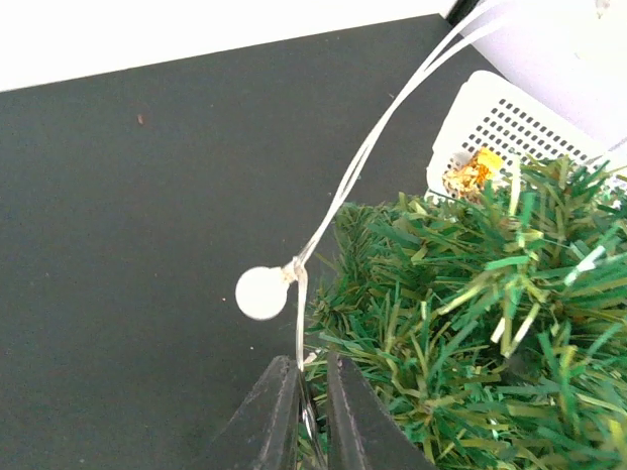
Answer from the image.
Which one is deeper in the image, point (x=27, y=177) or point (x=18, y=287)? point (x=27, y=177)
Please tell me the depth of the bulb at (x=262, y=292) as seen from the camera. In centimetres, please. 35.0 centimetres
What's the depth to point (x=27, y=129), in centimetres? 34.9 centimetres
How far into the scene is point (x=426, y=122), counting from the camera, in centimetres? 57.0 centimetres
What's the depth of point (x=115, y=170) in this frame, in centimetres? 36.0 centimetres
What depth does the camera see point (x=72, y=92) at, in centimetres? 38.5 centimetres
